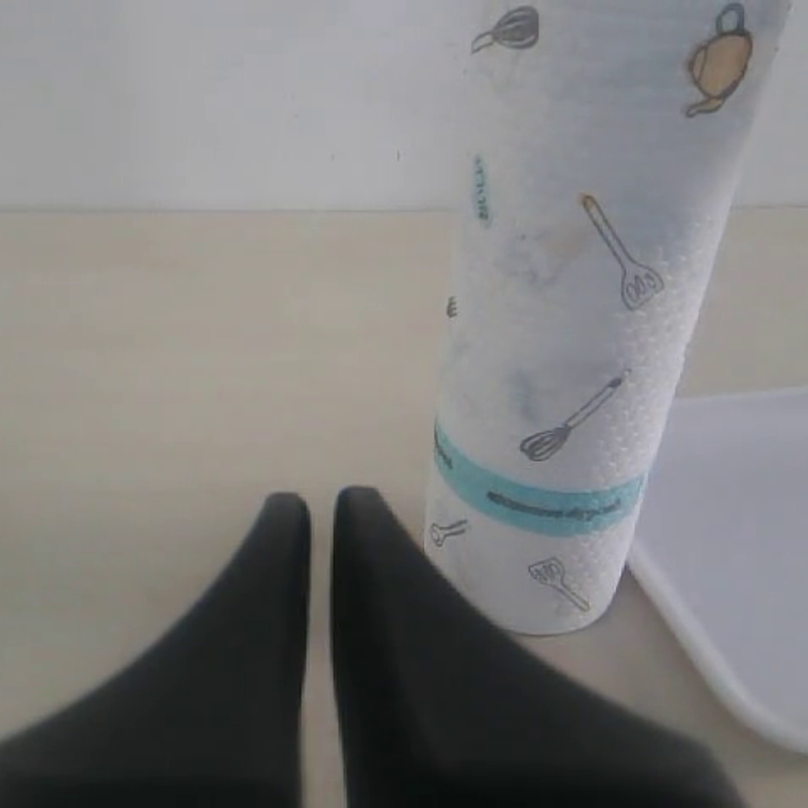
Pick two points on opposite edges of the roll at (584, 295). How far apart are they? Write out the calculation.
Real size ≈ 7.6 cm
Opposite edges: (458, 259), (694, 328)
Size in pixels = √((694 − 458)² + (328 − 259)²) = 246 px
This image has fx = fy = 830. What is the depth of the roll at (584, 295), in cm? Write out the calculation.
Depth = focal length × real size / size in pixels = 830 × 7.6 / 246 = 25.6 cm
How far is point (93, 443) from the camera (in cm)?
41.8
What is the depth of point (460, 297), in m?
0.274
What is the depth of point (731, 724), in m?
0.298
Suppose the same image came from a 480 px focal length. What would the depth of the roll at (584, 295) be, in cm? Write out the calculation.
Depth = focal length × real size / size in pixels = 480 × 7.6 / 246 = 14.8 cm
